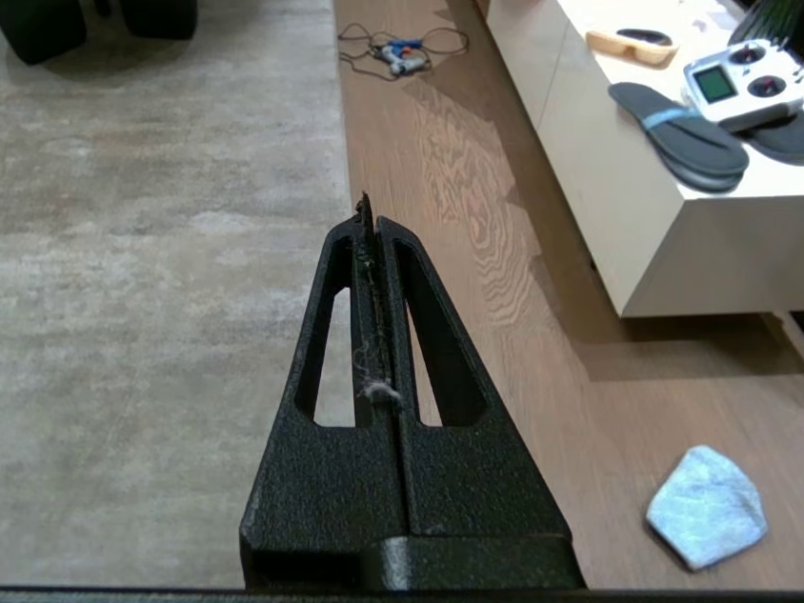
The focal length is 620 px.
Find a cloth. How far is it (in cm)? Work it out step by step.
Pixel: (707, 506)
Edge pixels: (669, 548), (745, 474)
Apparent span = sqrt((745 - 669)**2 + (548 - 474)**2) = 106 px
Real span ~ 16.7 cm
Depth = focal length * real span / apparent span = 620 * 16.7 / 106 = 97.7 cm
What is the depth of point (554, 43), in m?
1.329
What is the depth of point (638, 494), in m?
1.005
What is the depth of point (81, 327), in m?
1.236
